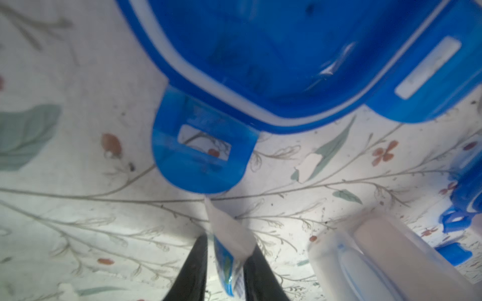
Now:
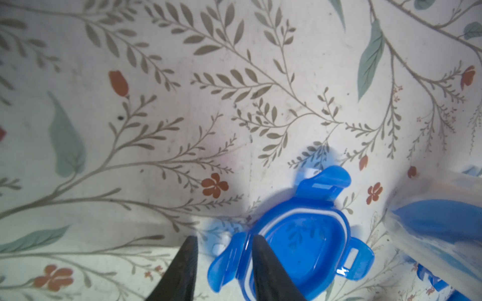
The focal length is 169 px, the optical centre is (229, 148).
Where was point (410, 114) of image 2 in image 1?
out of view
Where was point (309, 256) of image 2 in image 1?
out of view
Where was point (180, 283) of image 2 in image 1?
on the gripper
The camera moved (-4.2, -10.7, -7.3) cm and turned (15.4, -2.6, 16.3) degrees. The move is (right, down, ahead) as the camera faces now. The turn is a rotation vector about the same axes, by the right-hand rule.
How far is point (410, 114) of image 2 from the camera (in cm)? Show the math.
In image 1: out of view, so can't triangulate
Estimated depth ≈ 11.2 cm
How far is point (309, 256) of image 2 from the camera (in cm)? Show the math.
In image 1: out of view, so can't triangulate
Estimated depth ≈ 11.9 cm
